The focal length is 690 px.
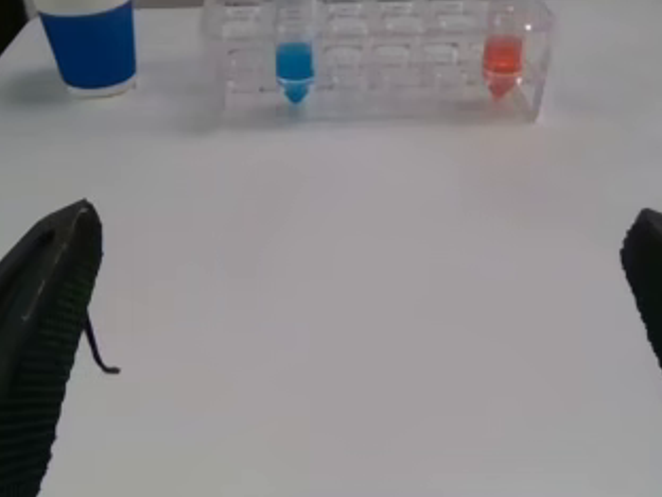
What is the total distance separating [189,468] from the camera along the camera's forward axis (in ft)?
0.91

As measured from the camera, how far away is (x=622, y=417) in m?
0.30

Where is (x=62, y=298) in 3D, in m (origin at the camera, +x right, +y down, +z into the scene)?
(-0.038, 0.007, 0.095)

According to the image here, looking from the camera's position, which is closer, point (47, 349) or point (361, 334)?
point (47, 349)

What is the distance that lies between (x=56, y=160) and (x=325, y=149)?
18.3 centimetres

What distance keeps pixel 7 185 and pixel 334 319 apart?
9.47 inches

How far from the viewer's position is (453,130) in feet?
1.59

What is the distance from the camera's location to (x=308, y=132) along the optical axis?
0.48m

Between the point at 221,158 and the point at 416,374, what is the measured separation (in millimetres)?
216

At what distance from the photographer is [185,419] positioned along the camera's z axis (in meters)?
0.30

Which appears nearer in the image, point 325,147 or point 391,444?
point 391,444

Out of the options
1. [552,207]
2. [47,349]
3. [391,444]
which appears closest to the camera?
[47,349]

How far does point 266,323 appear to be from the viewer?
34.1cm

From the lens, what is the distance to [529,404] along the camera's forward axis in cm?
30.5

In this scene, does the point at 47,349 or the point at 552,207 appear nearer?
the point at 47,349

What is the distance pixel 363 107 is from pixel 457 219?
0.13 m

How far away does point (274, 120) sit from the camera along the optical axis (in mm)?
494

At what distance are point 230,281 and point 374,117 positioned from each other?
192 millimetres

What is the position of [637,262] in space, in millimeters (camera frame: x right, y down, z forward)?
(50, 2, 114)

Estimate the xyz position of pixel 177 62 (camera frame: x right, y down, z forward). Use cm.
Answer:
(-13.1, -15.8, 57.7)

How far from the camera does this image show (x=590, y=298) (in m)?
0.36

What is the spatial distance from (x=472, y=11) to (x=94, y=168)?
0.949 feet

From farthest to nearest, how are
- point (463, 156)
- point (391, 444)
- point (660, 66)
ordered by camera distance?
point (660, 66) → point (463, 156) → point (391, 444)
